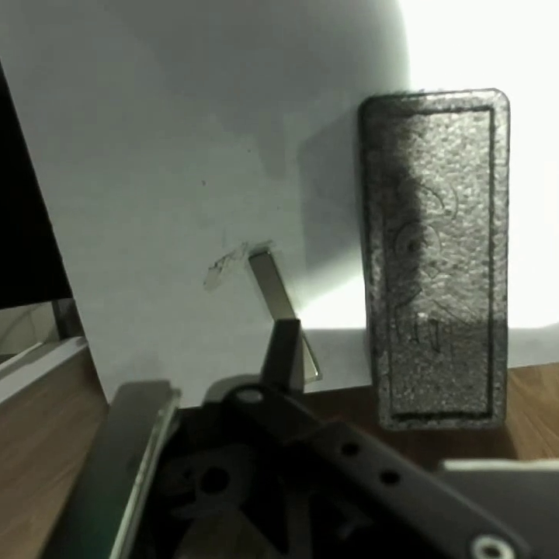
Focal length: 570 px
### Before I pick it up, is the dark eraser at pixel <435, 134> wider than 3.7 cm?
yes

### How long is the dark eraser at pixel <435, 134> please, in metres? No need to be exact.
It measures roughly 0.12 m.

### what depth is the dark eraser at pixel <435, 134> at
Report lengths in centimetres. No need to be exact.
It's about 20 cm away.

